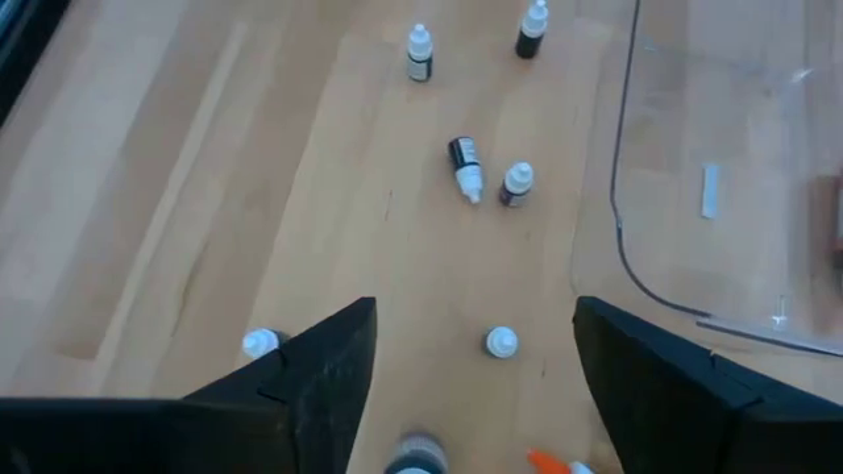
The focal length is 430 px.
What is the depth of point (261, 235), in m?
0.31
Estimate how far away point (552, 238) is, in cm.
30.5
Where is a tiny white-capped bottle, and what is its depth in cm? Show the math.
Position in the image: (419, 44)
Endpoints: (420, 24), (420, 80)
Size in pixels = 80 - 24 = 56 px
Real size ≈ 4.4 cm
Depth = focal length * real size / size in pixels = 430 * 4.4 / 56 = 33.8 cm
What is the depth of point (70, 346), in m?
0.28
